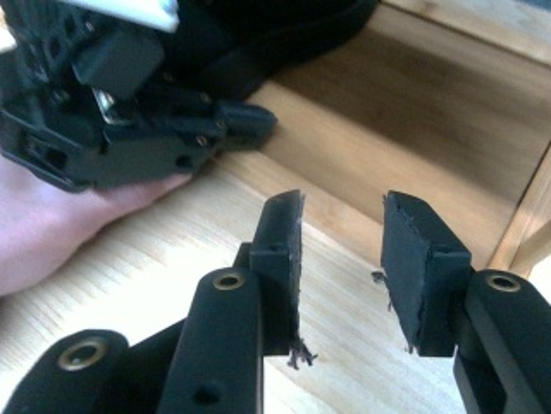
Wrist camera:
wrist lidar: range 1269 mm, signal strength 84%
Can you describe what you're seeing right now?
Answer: My two black gripper fingers with worn, frayed pads are open above a pale wood-grained surface, with a wooden structure behind them and a black mechanical device by someone's skin at the left.
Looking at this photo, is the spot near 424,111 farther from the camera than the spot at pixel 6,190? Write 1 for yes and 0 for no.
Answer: 1
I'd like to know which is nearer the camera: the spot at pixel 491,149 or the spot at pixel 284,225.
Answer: the spot at pixel 284,225
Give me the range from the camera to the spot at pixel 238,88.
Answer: 26.1 cm
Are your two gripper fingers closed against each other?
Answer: No, they're apart.
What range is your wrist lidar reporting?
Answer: 1269 mm
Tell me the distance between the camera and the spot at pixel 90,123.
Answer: 15.4 cm
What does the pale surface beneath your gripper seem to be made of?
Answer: It seems to be made of light-coloured wood.
